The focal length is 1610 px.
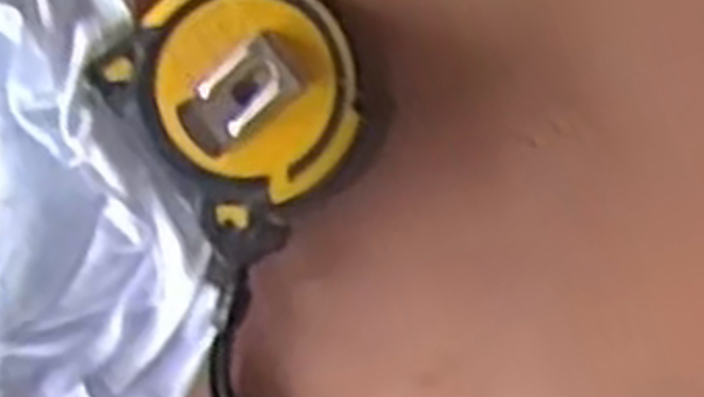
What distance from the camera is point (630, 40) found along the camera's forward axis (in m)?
0.432

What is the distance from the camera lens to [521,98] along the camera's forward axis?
0.439 m

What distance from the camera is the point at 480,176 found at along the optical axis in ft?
1.452

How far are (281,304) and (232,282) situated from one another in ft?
0.058

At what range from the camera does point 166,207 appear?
0.441 metres

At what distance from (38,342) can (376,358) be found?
9.5cm

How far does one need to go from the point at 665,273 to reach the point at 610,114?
0.149 ft

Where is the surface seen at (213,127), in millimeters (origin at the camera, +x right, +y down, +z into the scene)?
(-36, -18, 420)

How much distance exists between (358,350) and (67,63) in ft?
0.369

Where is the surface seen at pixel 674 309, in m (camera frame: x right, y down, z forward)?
(0.085, 0.029, 0.423)

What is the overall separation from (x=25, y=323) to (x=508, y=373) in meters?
0.136

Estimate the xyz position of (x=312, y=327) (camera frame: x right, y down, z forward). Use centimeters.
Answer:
(-1.1, 3.6, 45.1)

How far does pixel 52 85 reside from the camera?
445 mm

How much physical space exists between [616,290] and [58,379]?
0.516 feet

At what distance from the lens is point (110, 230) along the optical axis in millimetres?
449

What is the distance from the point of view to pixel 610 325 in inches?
16.92

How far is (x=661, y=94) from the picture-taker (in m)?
0.430

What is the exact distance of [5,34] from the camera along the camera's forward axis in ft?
1.475
